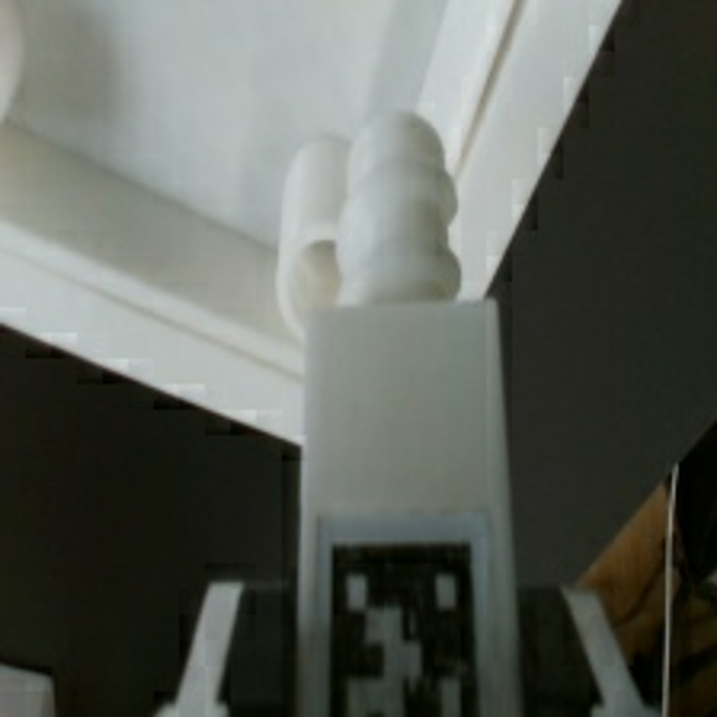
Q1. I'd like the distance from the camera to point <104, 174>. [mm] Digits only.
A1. 173

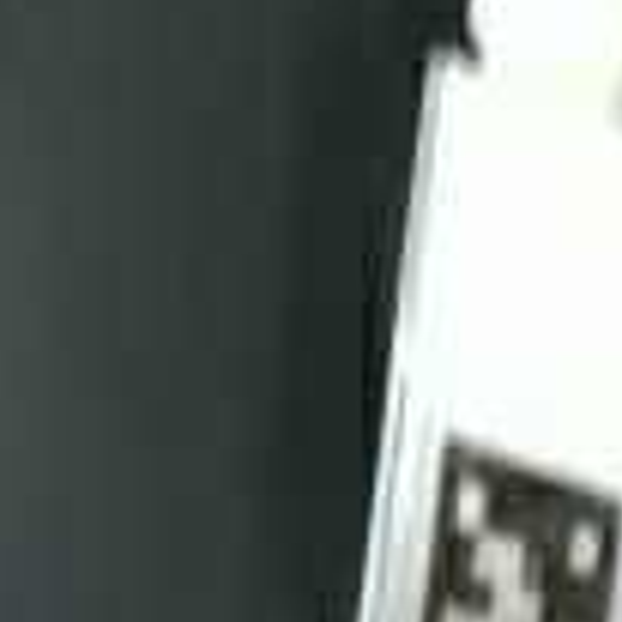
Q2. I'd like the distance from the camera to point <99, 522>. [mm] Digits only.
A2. 133

